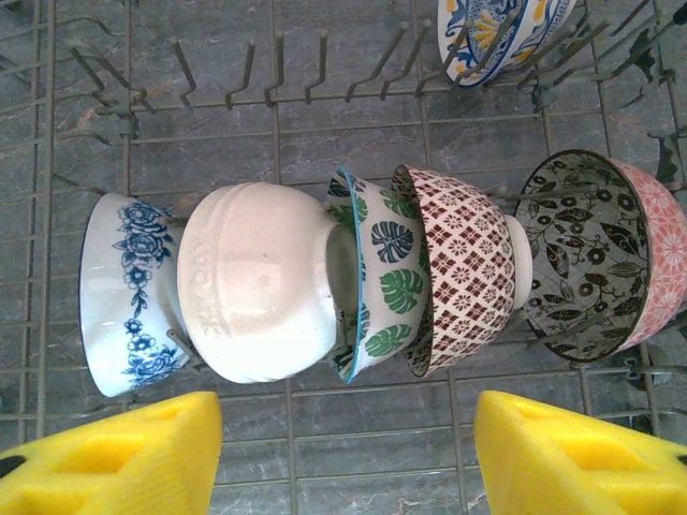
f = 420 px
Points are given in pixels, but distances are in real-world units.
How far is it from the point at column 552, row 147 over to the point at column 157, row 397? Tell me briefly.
Somewhere around 34.2 centimeters.

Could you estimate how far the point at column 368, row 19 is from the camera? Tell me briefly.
Close to 35.8 centimeters.

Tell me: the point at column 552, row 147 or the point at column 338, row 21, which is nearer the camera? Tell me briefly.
Looks like the point at column 552, row 147.

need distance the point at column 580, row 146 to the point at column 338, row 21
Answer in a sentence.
They're about 22.8 centimeters apart.

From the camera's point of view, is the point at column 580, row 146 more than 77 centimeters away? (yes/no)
No.

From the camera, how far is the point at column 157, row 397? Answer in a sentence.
Its depth is about 30.8 centimeters.

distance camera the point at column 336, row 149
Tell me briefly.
Approximately 33.9 centimeters.

